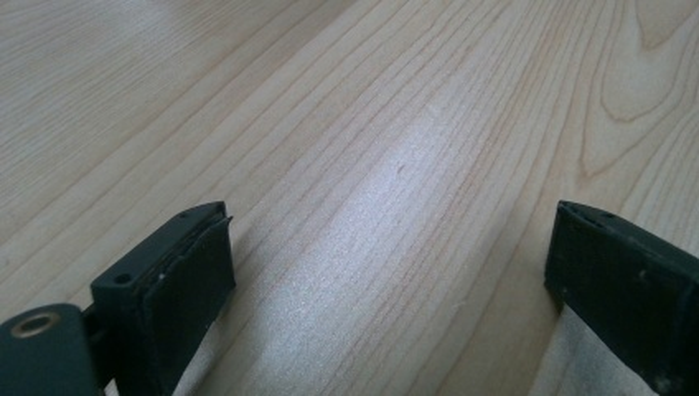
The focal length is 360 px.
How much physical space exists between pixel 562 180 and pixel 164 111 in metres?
0.142

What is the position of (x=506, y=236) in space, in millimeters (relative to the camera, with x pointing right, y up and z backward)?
(48, -12, -108)

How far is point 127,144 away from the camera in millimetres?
126

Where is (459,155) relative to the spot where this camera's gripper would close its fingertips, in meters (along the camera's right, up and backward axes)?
(0.027, 0.022, -0.007)

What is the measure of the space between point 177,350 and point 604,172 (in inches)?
5.17

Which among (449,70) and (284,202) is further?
(449,70)

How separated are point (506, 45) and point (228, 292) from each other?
138 millimetres

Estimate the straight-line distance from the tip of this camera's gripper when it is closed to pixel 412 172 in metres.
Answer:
0.020

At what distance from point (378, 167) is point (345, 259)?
3.3cm

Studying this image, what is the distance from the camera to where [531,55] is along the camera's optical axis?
140 mm

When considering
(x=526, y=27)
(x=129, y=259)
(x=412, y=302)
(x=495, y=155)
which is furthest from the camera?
(x=526, y=27)

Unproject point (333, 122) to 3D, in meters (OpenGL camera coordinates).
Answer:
(-0.006, 0.027, -0.129)

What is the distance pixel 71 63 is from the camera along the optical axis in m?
0.145

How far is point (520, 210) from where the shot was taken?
0.366 feet

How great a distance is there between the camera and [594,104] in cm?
12.9

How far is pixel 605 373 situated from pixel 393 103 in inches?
4.01

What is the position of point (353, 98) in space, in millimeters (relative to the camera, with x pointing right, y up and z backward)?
(1, 37, -133)

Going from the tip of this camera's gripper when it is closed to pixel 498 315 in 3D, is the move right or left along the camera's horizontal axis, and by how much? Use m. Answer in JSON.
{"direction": "right", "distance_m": 0.031}

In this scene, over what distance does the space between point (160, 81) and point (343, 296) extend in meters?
0.110

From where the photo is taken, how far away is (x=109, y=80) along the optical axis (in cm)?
14.0

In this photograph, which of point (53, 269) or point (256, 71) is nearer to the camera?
point (53, 269)

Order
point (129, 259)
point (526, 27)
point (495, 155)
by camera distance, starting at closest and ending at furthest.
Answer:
1. point (129, 259)
2. point (495, 155)
3. point (526, 27)

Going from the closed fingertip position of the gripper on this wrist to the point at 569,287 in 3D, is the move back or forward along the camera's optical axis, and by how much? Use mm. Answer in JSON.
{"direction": "back", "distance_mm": 32}

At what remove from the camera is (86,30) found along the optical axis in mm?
153

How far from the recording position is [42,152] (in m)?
0.125

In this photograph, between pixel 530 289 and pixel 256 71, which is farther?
pixel 256 71

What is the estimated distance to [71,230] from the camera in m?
0.112
